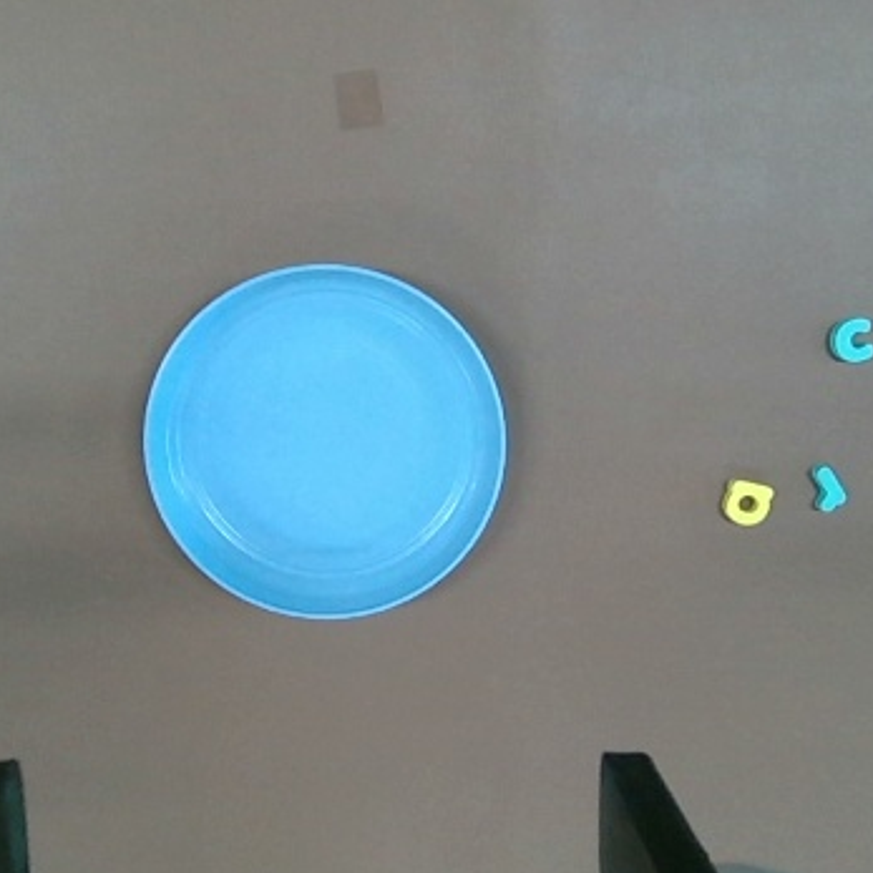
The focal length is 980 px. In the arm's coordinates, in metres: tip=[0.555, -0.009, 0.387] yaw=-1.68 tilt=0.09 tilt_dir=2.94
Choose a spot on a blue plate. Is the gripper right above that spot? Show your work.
Blue plate: at (325, 426)
Going straight down, the gripper lands at: (367, 399)
Error right in the picture ~ -0.024 m
Error up in the picture ~ -0.015 m
Picture right, in the arm's axes = (cos(yaw), sin(yaw)) = (cos(-1.68), sin(-1.68)) = (-0.109, -0.994)
Picture up, in the arm's axes = (-sin(yaw), cos(yaw)) = (0.994, -0.109)
Move = error right * picture right + error up * picture up = -0.024 * (-0.109, -0.994) + (-0.015) * (0.994, -0.109) = (-0.012, 0.025) m
New position = tip + move = (0.555, -0.009) + (-0.012, 0.025) = (0.543, 0.016) m
Length of the move = sqrt((-0.012)**2 + 0.025**2) = 0.028 m
Lined up (within 0.02 m)? 0.028 >= 0.02, so no
